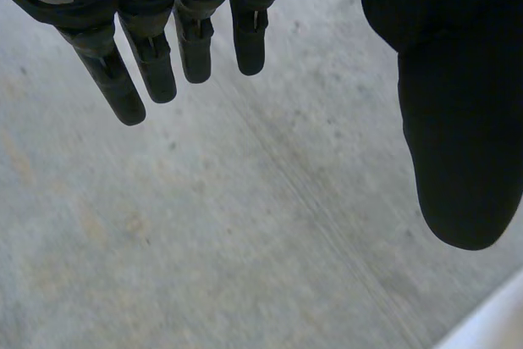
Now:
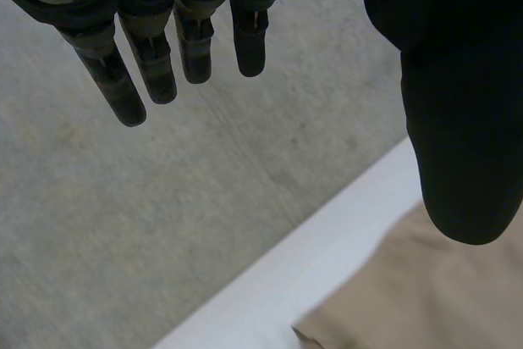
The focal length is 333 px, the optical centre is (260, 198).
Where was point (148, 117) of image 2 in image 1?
[226, 206]
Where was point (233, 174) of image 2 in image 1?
[331, 278]
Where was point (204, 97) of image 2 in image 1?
[292, 182]
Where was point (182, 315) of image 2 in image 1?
out of view
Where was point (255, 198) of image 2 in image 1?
[360, 312]
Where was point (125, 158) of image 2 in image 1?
[197, 256]
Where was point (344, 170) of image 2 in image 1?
[482, 273]
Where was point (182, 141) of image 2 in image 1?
[265, 235]
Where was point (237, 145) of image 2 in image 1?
[334, 239]
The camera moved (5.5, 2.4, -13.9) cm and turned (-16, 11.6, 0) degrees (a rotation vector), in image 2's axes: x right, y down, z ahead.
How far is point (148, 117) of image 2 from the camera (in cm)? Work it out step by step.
Match in image 1: (226, 206)
Lens distortion: small
Without the rotation = (226, 206) rotated by (16, -11.6, 0) degrees = (153, 109)
Parallax in y = 109 - 117 = -8 px, too small to triangulate
Estimated depth ≈ 62.4 cm
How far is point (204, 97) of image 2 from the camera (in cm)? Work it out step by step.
Match in image 1: (292, 182)
Lens distortion: small
Without the rotation = (292, 182) rotated by (16, -11.6, 0) degrees = (224, 85)
Parallax in x = 224 - 204 = 20 px
Pixels from centre = 224 - 260 = -36 px
Depth = (focal length · move right - pixels from centre · move ahead) / parallax = (333 · 5.5 - (-36) · (-13.9)) / 20 = (1831.5 - 500.4) / 20 = 1331.1 / 20 = 66.6 cm
